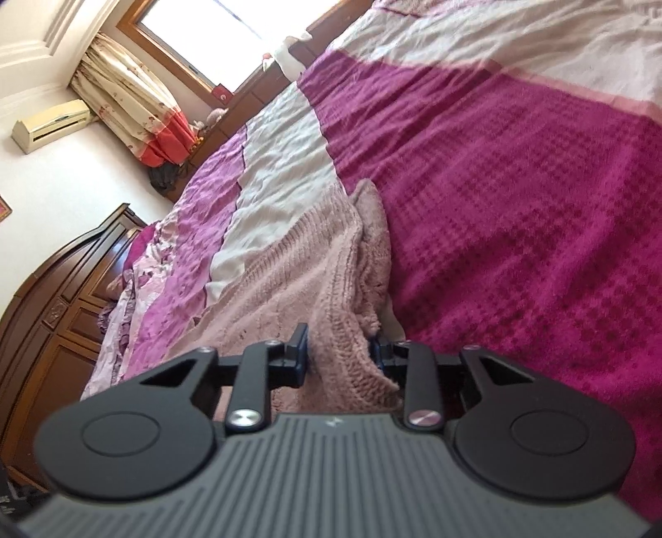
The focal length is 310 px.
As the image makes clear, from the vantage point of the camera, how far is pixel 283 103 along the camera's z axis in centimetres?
90.5

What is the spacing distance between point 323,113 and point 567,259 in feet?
1.934

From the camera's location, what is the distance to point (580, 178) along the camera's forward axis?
0.350ft

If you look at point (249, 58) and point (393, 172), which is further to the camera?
point (249, 58)

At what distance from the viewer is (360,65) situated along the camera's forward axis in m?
0.664

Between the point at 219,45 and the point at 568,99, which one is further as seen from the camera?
the point at 219,45

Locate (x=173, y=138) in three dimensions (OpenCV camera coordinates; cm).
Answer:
(-131.6, -95.3, 212.9)

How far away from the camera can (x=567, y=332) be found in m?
0.079

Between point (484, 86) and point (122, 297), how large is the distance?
1.248 m

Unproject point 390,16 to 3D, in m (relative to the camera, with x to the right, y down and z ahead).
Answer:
(0.163, -0.703, 0.695)

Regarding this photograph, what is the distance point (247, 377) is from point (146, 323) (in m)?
0.821

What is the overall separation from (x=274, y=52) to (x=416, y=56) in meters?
1.862

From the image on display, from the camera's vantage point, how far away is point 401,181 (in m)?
0.223

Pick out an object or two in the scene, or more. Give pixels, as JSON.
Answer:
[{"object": "dark wooden headboard", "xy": [61, 298]}]

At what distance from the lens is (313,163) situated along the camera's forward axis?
1.367 ft

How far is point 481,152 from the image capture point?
0.564ft

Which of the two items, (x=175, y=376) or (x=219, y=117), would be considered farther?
(x=219, y=117)

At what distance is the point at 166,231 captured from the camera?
116.9cm
